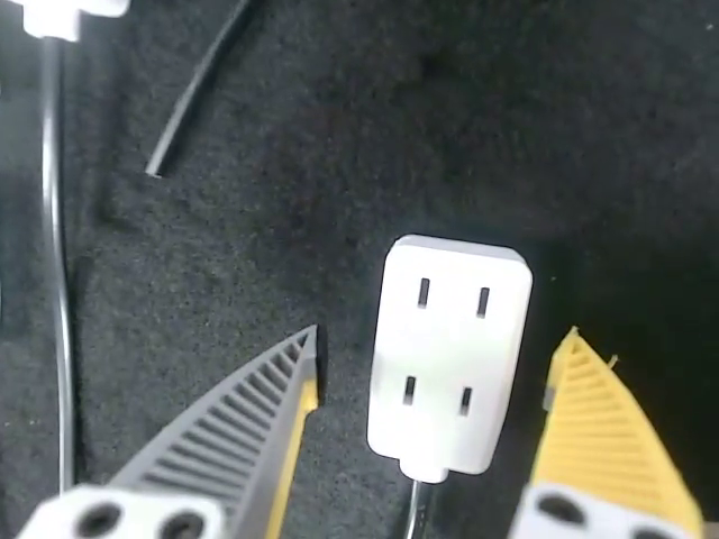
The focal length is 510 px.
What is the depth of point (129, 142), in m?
0.14
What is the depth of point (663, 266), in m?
0.11
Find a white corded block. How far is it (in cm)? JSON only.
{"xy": [455, 297], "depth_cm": 10.9}
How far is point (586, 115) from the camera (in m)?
0.11
